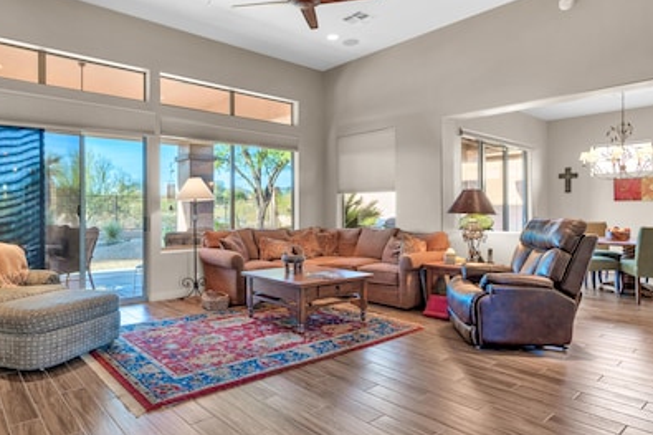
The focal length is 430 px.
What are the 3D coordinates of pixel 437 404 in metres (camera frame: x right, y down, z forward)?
(0.64, 1.11, 2.64)

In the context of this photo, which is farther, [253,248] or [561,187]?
[561,187]

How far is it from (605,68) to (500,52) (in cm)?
118

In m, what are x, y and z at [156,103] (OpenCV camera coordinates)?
(-2.22, -1.48, 5.44)

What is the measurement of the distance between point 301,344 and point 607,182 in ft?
26.1

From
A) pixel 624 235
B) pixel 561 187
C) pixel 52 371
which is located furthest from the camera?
pixel 561 187

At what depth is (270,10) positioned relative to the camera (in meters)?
5.21

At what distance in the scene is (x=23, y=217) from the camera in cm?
452

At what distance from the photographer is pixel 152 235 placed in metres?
5.40

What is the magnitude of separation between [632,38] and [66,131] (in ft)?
19.8

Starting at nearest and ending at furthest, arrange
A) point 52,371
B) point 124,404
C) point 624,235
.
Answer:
point 124,404 < point 52,371 < point 624,235

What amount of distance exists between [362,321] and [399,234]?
196 centimetres

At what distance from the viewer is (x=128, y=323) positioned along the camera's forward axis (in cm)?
428

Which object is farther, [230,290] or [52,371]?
[230,290]

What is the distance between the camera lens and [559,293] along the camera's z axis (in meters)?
3.67

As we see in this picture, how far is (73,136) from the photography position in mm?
4831

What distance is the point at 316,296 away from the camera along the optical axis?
4086 mm

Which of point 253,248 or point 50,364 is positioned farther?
point 253,248

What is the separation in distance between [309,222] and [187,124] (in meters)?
2.63

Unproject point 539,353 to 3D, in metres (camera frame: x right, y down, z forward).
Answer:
(1.70, 1.09, 3.67)

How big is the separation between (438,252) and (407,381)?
293 centimetres

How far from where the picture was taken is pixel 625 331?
438 cm

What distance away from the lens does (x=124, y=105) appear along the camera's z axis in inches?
204
